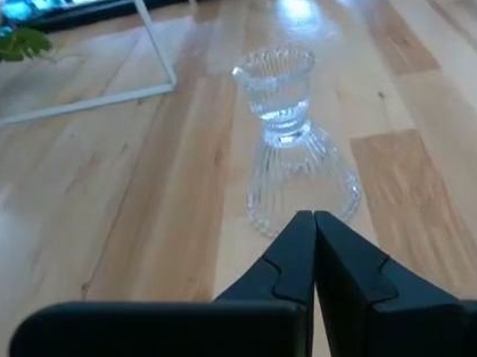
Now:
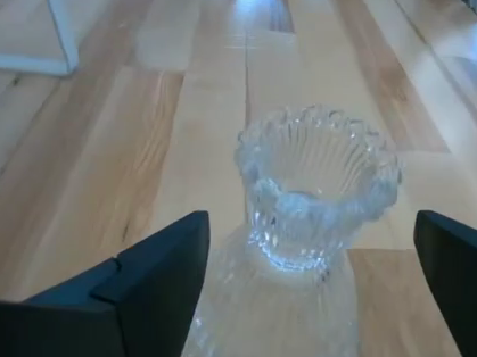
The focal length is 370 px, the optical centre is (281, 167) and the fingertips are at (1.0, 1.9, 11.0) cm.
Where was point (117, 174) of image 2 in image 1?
[207, 134]
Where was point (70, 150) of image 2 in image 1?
[178, 129]
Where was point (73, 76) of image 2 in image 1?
[174, 90]
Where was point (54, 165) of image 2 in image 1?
[170, 138]
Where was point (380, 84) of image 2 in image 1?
[385, 38]
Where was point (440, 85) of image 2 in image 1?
[437, 24]
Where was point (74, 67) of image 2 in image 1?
[175, 84]
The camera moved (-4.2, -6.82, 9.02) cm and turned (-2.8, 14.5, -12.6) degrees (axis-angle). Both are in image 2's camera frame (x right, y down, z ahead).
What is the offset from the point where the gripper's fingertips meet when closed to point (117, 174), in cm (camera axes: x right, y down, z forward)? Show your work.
In image 1: (207, 134)
Lens distortion: small
Corrected for the turn = (207, 134) rotated by (2.8, -14.5, 12.6) degrees = (114, 84)
Parallax in y = 84 − 174 = -90 px
Pixels from centre = 84 − 167 = -83 px
Depth = (focal length × move down − pixels from centre × move ahead) / parallax = (370 × (-6.82) − (-83) × 9.02) / (-90) = (-2523.4 − (-748.66)) / (-90) = -1774.74 / (-90) = 19.7 cm
Right of the camera = (x − centre x) × depth / focal length = (117 − 281) × 19.7 / 370 = -8.7 cm
Down from the camera = (y − centre y) × depth / focal length = (174 − 167) × 19.7 / 370 = 0.4 cm
Offset = (right, down, depth) − fingertips = (-8.7, 0.4, 19.7) − (1.0, 1.9, 11.0) = (-9.7, -1.5, 8.7) cm
Between the fingers? no
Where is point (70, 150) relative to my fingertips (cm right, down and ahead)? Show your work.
In image 1: (178, 129)
Lens distortion: small
Corrected for the turn = (178, 129) rotated by (2.8, -14.5, 12.6) degrees = (81, 70)
Parallax in y = 70 − 150 = -80 px
Pixels from centre = 70 − 167 = -97 px
Depth = (focal length × move down − pixels from centre × move ahead) / parallax = (370 × (-6.82) − (-97) × 9.02) / (-80) = (-2523.4 − (-874.94)) / (-80) = -1648.46 / (-80) = 20.6 cm
Right of the camera = (x − centre x) × depth / focal length = (70 − 281) × 20.6 / 370 = -11.7 cm
Down from the camera = (y − centre y) × depth / focal length = (150 − 167) × 20.6 / 370 = -0.9 cm
Offset = (right, down, depth) − fingertips = (-11.7, -0.9, 20.6) − (1.0, 1.9, 11.0) = (-12.7, -2.8, 9.6) cm
Between the fingers? no
